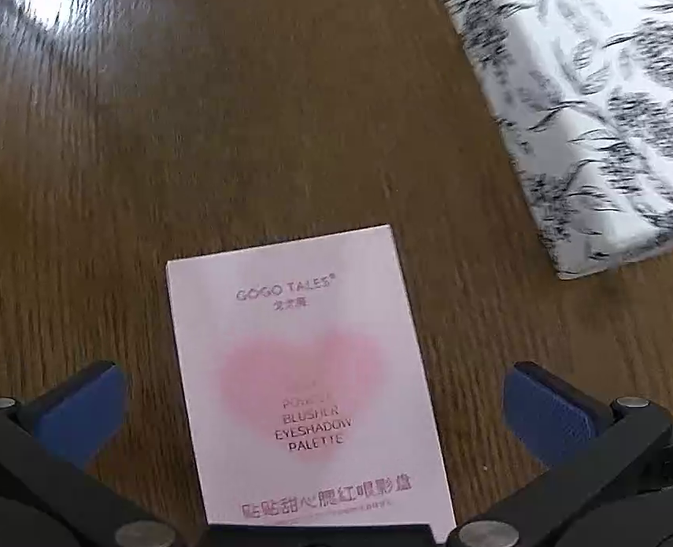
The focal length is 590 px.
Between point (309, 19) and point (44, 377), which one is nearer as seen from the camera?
point (44, 377)

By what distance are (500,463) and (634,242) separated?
8.0 centimetres

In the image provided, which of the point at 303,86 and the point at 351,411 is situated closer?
the point at 351,411

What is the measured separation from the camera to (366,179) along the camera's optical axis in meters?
0.193

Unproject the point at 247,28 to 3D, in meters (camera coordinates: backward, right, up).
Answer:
(-0.205, -0.033, 0.092)

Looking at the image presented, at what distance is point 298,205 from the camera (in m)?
0.188

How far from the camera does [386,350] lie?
17.6 centimetres

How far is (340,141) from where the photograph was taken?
19.6 cm

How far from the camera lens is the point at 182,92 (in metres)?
0.195

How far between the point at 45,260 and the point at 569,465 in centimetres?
16.5

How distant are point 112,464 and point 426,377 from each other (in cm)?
9.9

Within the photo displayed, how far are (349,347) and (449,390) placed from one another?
3.4cm

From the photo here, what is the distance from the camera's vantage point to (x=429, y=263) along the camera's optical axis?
188 millimetres

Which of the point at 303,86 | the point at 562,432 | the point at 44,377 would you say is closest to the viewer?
the point at 562,432

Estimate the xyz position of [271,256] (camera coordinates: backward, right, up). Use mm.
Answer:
(-180, -20, 5)

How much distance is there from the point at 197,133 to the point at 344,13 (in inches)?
3.00

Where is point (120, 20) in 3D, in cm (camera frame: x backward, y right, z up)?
(-20.1, -8.4, 9.7)

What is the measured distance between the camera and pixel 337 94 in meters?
0.201

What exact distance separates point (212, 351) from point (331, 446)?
0.147ft

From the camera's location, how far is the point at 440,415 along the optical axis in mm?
175

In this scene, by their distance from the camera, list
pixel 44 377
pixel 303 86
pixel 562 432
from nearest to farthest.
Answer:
pixel 562 432 → pixel 44 377 → pixel 303 86

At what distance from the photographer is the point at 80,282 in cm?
17.3
